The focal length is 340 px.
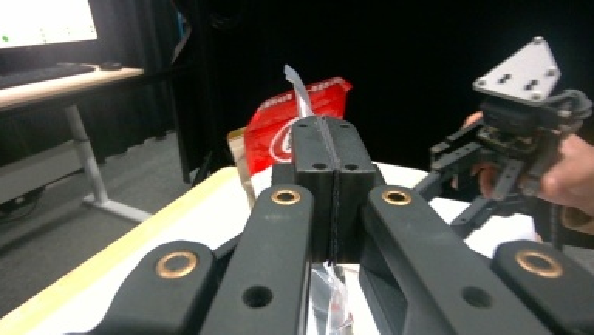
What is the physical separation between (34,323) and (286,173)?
0.440m

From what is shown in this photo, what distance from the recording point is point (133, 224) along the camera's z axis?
5.482 feet

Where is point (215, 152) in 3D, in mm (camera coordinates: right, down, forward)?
(-379, -73, 1571)

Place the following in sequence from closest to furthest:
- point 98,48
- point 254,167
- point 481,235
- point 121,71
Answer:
point 254,167
point 481,235
point 121,71
point 98,48

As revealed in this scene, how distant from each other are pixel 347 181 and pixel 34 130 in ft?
7.416

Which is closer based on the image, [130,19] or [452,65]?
[452,65]

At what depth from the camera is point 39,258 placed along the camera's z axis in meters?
1.479

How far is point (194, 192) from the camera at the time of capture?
0.647m

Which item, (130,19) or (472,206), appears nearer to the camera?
(472,206)

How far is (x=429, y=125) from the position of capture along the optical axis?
3.284ft

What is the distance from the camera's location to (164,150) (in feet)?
8.199

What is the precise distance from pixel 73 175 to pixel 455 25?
7.589 ft

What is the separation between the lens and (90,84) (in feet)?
3.560

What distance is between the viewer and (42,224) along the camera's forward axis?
67.09 inches

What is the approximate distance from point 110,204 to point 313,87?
171.6cm

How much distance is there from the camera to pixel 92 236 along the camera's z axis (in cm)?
159.9

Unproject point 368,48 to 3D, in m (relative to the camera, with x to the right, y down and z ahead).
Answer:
(0.224, -0.371, 1.034)

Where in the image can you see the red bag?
[294,119]
